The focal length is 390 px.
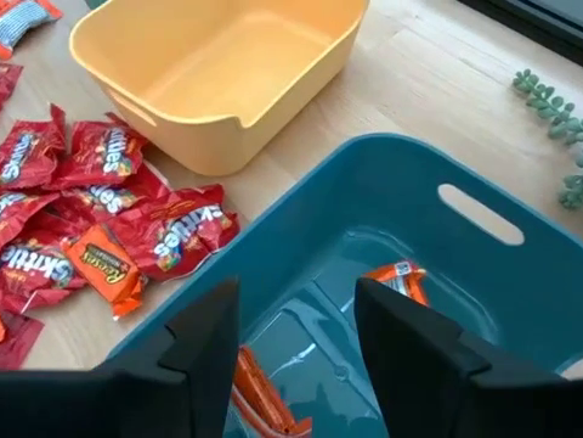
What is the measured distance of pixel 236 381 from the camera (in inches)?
8.11

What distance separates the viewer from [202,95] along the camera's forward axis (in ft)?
1.09

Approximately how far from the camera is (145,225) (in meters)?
0.26

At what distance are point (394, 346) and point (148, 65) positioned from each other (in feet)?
1.03

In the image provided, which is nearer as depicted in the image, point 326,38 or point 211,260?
point 211,260

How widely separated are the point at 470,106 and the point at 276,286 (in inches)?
8.69

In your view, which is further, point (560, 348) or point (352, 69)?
point (352, 69)

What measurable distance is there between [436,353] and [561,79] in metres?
0.37

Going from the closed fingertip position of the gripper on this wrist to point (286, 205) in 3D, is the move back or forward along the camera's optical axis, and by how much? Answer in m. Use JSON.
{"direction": "forward", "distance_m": 0.085}

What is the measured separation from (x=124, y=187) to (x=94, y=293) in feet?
0.25

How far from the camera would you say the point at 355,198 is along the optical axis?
0.24 m

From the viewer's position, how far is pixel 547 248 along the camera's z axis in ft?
0.63

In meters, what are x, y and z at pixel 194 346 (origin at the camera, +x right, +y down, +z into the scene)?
(-0.016, 0.021, 0.065)

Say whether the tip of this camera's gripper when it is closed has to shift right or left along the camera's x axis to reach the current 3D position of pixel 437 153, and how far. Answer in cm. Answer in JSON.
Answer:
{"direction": "right", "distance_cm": 7.1}

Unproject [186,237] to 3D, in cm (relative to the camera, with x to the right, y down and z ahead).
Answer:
(-6.9, 1.2, 25.4)

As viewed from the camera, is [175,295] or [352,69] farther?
[352,69]

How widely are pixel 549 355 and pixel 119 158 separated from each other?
0.925 feet

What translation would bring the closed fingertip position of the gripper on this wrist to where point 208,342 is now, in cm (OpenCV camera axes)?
(-1.7, 0.2, -4.3)

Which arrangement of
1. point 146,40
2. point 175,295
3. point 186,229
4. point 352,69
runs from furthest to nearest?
point 352,69
point 146,40
point 186,229
point 175,295

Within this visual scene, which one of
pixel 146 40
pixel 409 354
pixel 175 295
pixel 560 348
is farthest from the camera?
pixel 146 40

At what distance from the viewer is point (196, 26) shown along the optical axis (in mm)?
340

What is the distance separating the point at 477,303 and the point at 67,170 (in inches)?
11.34

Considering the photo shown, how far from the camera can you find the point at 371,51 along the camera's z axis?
0.36 metres

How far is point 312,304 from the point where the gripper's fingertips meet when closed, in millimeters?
141

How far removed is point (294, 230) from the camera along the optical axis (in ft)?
0.71

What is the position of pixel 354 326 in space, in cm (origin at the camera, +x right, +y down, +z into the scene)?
(3.7, 6.5, 24.0)

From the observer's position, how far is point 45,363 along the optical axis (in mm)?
230
